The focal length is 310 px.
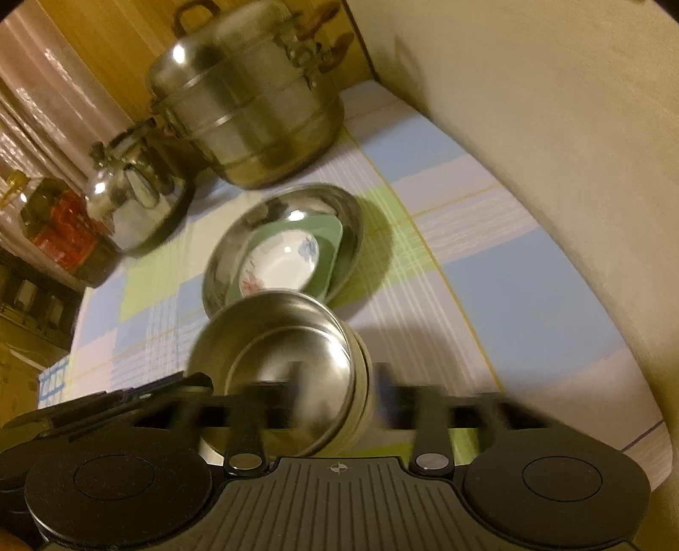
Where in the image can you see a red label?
(53, 224)

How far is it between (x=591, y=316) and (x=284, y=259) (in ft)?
1.11

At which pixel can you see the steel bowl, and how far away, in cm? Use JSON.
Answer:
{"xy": [292, 339], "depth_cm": 19.8}

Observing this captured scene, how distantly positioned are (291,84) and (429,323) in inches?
14.00

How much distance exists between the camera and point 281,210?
402 millimetres

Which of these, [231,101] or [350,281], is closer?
[350,281]

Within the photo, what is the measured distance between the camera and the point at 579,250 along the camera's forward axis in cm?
23.7

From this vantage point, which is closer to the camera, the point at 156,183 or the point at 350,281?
the point at 350,281

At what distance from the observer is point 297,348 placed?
7.67 inches

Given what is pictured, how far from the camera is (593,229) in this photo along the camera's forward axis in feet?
0.67

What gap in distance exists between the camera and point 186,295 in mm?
440

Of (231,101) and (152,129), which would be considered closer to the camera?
(231,101)

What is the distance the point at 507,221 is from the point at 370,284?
0.530 ft

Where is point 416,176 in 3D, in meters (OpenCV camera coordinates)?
(0.099, -0.127, 0.386)

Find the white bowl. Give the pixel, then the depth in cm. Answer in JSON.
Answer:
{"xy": [278, 263], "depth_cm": 38.4}

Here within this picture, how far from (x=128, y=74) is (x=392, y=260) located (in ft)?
2.13

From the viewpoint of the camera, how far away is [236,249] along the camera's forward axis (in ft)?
1.32

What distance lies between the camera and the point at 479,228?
1.013ft

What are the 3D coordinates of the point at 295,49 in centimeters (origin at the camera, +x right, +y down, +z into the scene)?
(-5.8, -30.7, 34.8)

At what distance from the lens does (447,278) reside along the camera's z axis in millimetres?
293
